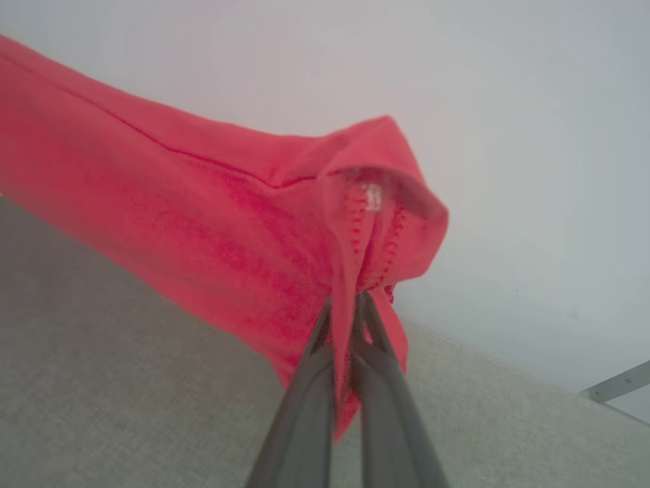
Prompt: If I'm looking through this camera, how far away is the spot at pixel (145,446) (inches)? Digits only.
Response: 7.1

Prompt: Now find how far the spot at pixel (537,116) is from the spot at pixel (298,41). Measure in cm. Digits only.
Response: 19.6

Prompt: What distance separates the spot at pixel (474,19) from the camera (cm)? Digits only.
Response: 21.6

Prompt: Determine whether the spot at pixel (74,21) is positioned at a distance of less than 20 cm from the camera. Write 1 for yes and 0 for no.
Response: 0

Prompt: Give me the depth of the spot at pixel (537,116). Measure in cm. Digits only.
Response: 24.3

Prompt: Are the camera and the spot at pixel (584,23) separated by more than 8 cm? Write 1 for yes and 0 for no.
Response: 1

